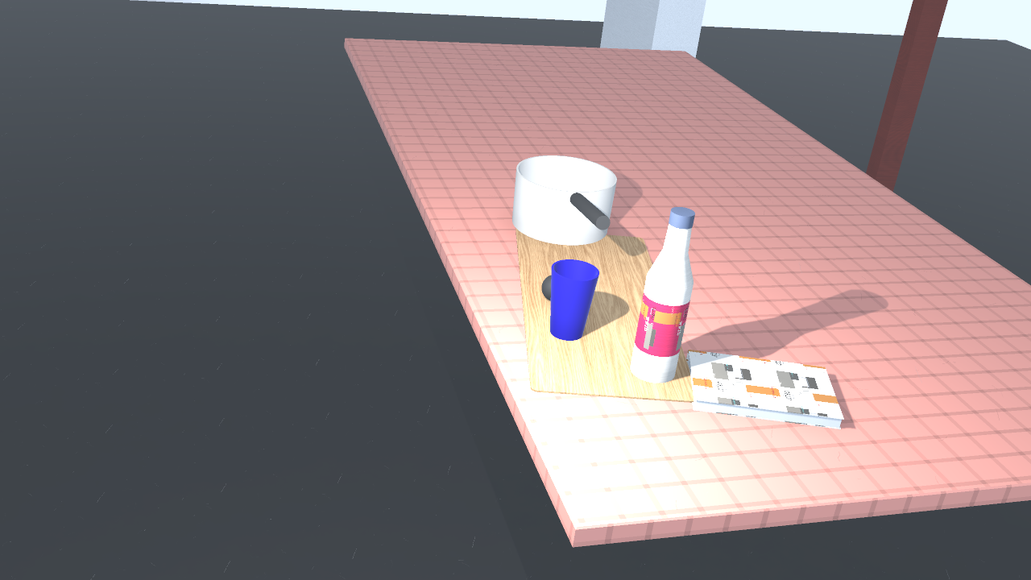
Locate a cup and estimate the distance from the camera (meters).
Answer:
(571, 297), 1.408 meters

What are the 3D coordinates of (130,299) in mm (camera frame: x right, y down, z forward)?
(-979, 24, 2662)

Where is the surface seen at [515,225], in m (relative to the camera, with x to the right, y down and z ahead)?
(-0.001, -0.110, 1.775)

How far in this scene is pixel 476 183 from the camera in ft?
6.380

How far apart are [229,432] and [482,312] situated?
3.075 feet

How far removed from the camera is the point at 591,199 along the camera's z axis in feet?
5.587

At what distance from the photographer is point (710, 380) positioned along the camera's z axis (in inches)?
53.71

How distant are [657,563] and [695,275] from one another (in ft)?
2.023

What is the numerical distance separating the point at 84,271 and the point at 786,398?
6.770 feet

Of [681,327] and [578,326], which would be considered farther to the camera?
[578,326]

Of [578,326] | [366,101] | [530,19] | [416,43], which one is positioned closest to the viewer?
[578,326]

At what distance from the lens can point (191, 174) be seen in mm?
3432

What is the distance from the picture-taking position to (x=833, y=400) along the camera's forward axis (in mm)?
1352

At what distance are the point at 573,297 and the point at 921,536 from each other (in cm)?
115.8

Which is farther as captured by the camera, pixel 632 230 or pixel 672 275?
pixel 632 230

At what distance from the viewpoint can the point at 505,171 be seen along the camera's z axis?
201.7 centimetres

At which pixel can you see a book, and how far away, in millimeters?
(763, 389), 1358 millimeters

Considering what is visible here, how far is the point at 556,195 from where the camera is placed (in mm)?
1692

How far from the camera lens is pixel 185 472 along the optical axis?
2.075 metres
